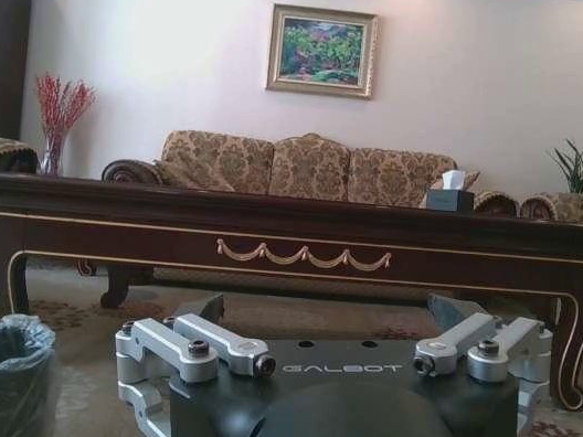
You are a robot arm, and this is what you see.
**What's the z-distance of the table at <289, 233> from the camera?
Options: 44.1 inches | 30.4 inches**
44.1 inches

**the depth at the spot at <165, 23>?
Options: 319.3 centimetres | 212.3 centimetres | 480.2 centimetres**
319.3 centimetres

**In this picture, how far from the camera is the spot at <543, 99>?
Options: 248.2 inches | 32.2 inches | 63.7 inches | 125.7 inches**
125.7 inches

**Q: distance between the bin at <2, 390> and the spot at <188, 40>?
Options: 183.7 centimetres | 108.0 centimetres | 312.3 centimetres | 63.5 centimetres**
312.3 centimetres

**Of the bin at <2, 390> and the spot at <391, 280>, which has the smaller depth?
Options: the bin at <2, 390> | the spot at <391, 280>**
the bin at <2, 390>

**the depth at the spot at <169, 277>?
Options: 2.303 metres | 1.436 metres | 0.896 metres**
2.303 metres

